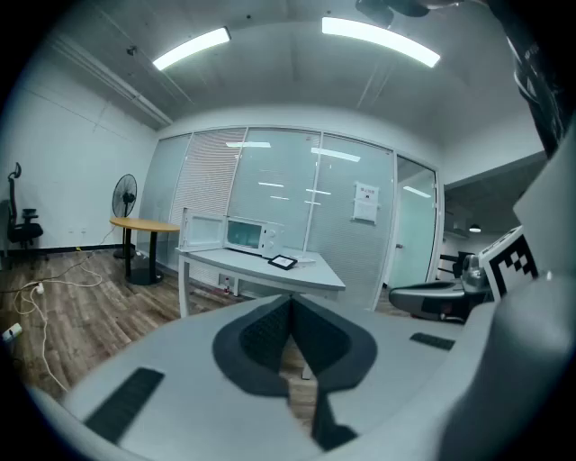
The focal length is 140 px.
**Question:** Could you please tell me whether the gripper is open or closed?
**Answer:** The gripper's fingers appear closed, with their tips together.

**Question:** How far is point (x=311, y=148) from where the picture was taken? Round it.
**Answer:** 1.6 metres

**Question:** Please report the distance between the lens and the microwave at (x=249, y=235). Round it.
**Answer:** 1.0 metres

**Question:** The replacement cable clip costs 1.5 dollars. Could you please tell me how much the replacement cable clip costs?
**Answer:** 1.5 dollars

**Question:** How far is point (x=224, y=122) from where the picture was taken? Round it.
**Answer:** 1.7 metres

**Question:** If you measured straight from point (x=311, y=148) to the microwave at (x=249, y=235) with a ruler, what would you get? Round it.
**Answer:** 1.4 metres

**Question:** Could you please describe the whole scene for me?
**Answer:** This is an indoor room with a wood-look floor, white walls and a row of frosted glass panels, lit by long ceiling lights. A white table holds a microwave with its door open and a dark-framed flat object, and beside it are a round wooden-topped table, a black fan and a black office chair. Dark gripper fingers are in the foreground, and white cables lie on the floor at the left.

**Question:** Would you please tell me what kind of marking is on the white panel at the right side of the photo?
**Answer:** A black and white square-patterned marker

